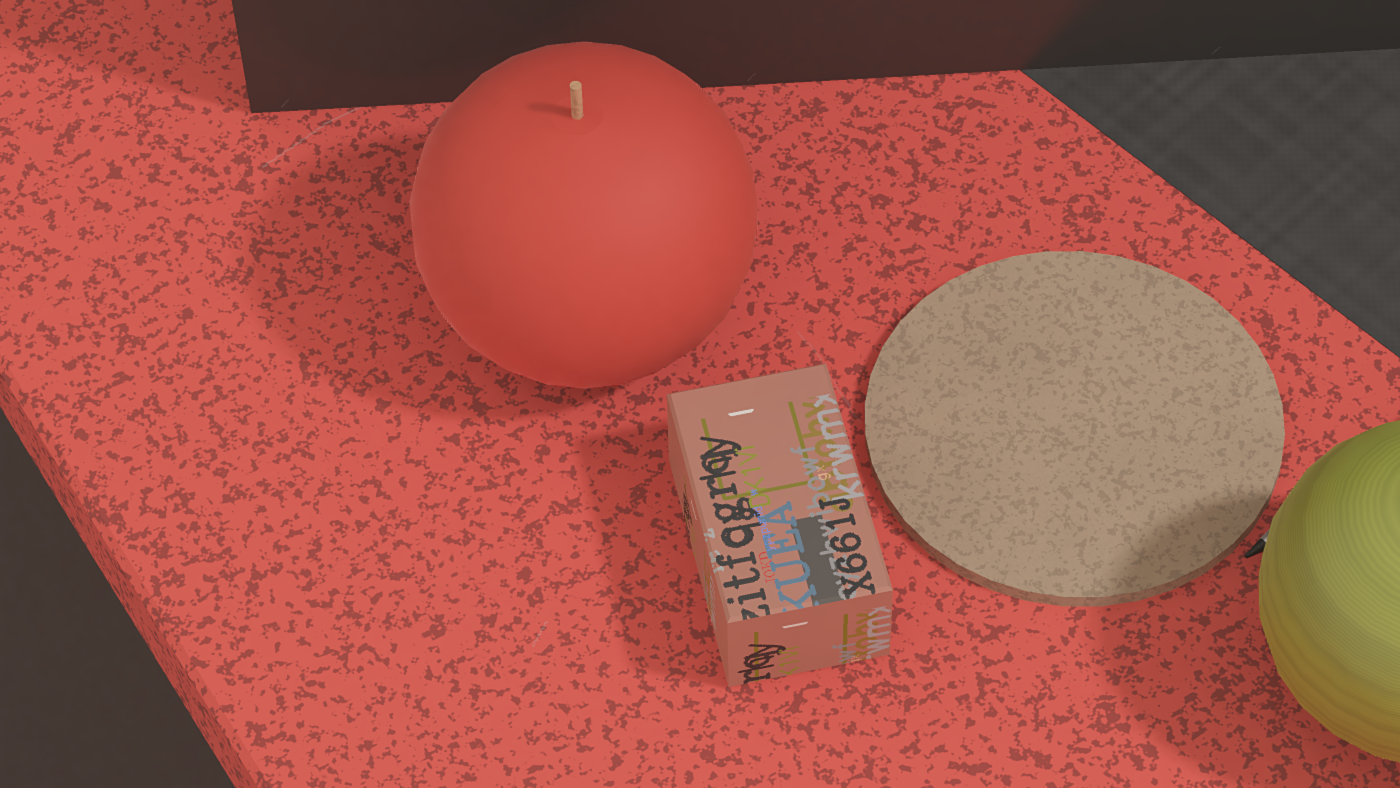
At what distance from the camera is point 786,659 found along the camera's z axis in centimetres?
85.8

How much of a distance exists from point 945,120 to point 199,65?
180mm

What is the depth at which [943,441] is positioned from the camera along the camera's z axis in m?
0.894

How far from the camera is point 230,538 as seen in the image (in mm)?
887

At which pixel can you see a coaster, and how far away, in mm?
(1074, 428), 895 mm

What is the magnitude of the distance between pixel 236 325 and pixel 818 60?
15.3cm

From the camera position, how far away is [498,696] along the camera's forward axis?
2.831 ft

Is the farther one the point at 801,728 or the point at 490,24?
the point at 490,24

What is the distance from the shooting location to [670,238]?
859 millimetres

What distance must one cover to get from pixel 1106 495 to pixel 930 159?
104 mm

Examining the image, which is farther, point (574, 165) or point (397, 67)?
point (397, 67)

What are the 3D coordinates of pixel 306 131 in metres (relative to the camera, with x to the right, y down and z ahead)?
(-0.094, -0.063, 0.952)

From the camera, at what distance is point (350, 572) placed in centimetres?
88.1

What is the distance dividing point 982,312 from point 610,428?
0.294 ft

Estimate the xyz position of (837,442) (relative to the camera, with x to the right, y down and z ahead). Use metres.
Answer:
(0.030, 0.011, 0.865)

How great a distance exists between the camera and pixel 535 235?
0.855m

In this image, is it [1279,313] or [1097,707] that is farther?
[1279,313]

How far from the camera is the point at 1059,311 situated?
2.998ft
